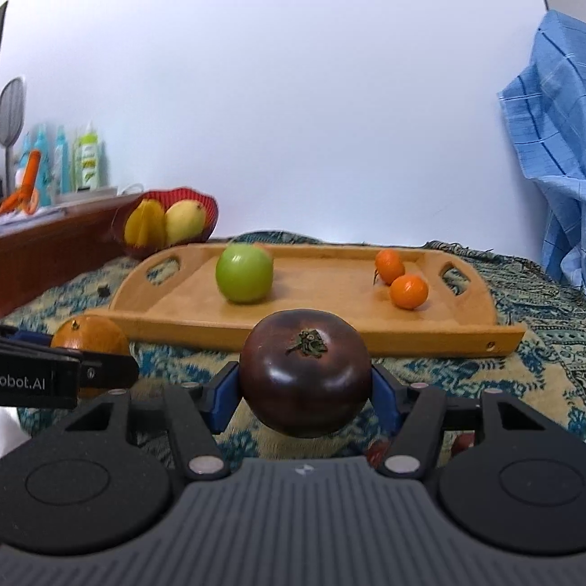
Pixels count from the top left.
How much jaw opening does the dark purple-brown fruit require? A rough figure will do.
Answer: About 2 inches.
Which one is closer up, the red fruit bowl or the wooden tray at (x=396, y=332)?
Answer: The wooden tray.
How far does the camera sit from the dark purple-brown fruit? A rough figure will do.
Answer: About 5 inches.
